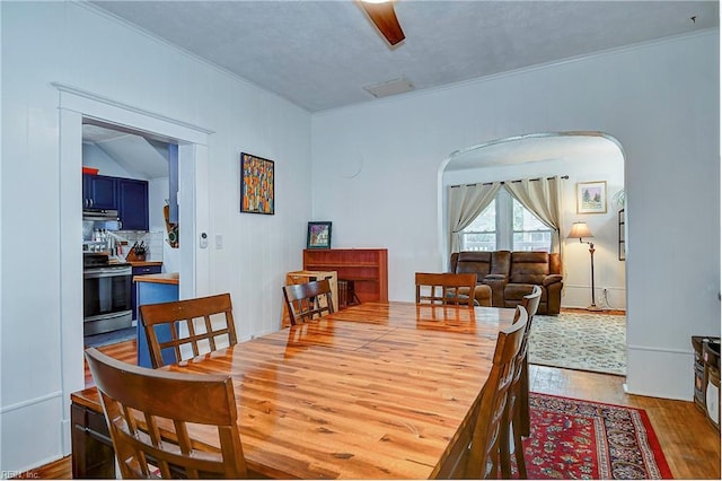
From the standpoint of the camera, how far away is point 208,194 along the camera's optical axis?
10.2 ft

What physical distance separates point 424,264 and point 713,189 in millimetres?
2258

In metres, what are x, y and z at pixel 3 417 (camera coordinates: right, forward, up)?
(-1.84, 1.95, -0.91)

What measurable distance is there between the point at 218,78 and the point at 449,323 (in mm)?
2766

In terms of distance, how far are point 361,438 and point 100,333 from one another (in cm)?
491

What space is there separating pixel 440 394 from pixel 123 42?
2.92 metres

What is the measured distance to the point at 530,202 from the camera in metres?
6.82

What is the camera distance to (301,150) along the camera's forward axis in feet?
13.9

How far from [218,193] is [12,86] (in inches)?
56.0

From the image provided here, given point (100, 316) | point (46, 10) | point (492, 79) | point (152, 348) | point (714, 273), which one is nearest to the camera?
point (152, 348)

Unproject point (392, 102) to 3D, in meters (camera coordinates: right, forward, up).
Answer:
(0.32, 3.93, 1.43)

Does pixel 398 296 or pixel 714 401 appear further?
pixel 398 296

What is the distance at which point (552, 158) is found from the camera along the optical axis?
6.60 metres

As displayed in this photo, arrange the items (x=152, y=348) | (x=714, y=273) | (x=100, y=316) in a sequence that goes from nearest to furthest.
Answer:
(x=152, y=348), (x=714, y=273), (x=100, y=316)

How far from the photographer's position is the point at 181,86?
2.92m

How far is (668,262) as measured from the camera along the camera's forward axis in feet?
9.33

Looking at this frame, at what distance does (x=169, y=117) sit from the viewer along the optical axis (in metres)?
2.81

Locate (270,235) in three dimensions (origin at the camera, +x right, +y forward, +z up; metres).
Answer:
(-0.91, 3.78, 0.05)

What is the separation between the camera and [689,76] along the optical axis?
2.79 meters

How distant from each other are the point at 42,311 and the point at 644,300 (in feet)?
13.3

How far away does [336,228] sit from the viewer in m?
4.27

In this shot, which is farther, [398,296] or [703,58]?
[398,296]
